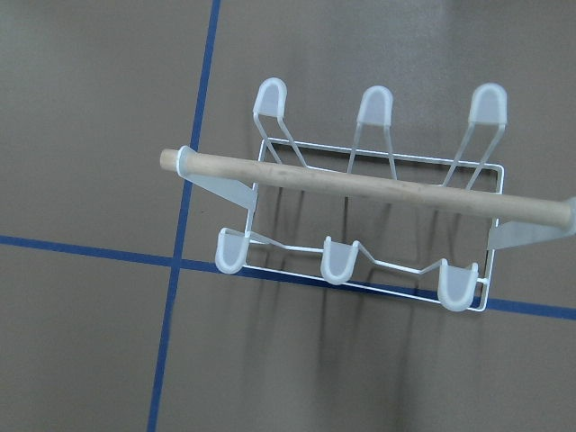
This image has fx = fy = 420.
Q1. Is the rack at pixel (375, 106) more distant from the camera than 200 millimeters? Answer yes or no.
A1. Yes.

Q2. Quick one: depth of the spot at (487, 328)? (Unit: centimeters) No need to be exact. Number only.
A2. 37

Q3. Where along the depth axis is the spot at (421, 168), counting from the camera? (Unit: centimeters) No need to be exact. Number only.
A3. 40

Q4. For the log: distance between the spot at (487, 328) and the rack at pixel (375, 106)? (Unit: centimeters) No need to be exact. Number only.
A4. 24

